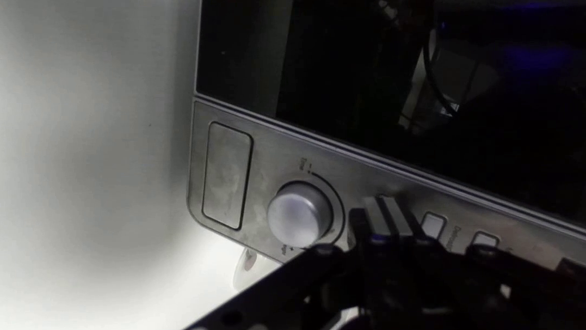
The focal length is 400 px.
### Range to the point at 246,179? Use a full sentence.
The range from the camera to the point at 246,179 is 21.3 cm.

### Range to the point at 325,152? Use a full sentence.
The range from the camera to the point at 325,152 is 18.5 cm.

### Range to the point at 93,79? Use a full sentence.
The range from the camera to the point at 93,79 is 17.0 cm.

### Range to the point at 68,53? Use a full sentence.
The range from the camera to the point at 68,53 is 15.7 cm.

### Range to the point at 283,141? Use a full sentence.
The range from the camera to the point at 283,141 is 19.4 cm.

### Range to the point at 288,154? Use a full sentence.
The range from the camera to the point at 288,154 is 19.5 cm.

